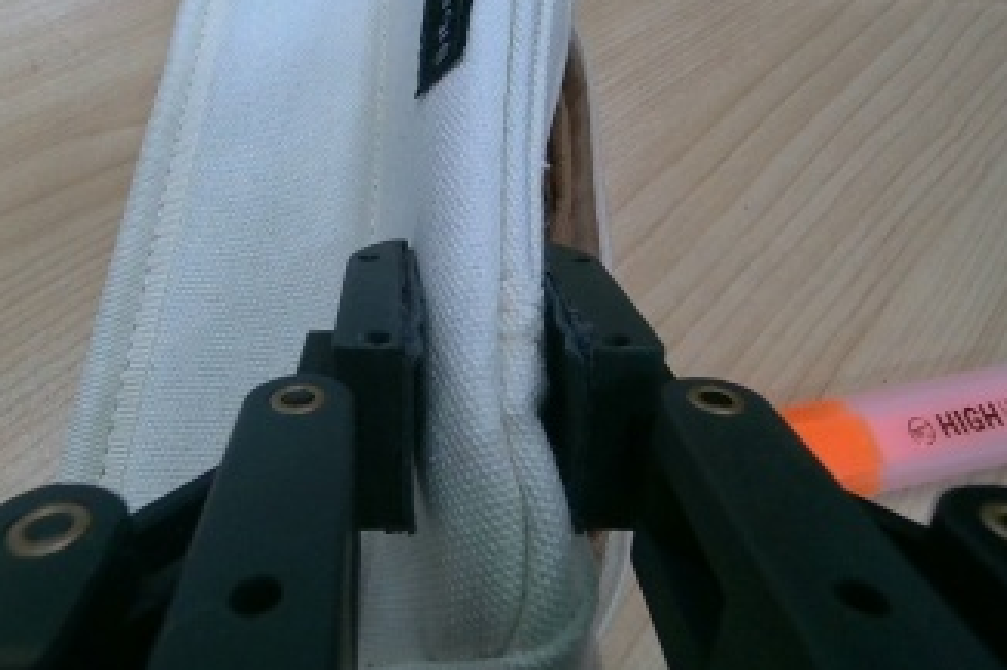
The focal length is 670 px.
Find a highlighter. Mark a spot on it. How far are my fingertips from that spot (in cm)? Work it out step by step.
Where the fingertips would meet: at (486, 321), depth ≈ 11.2 cm
Highlighter: at (900, 436), depth ≈ 16.5 cm
Forward = object depth - fingertip depth = 16.5 - 11.2 = 5.3 cm
Right of the fingertips ≈ 10.8 cm
Down from the fingertips ≈ 3.0 cm
Distance = √(forward² + right² + down²) = √(5.3² + 10.8² + 3.0²) = 12.4 cm
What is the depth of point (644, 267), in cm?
18.8
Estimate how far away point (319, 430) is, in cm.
6.9
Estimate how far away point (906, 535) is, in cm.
6.4
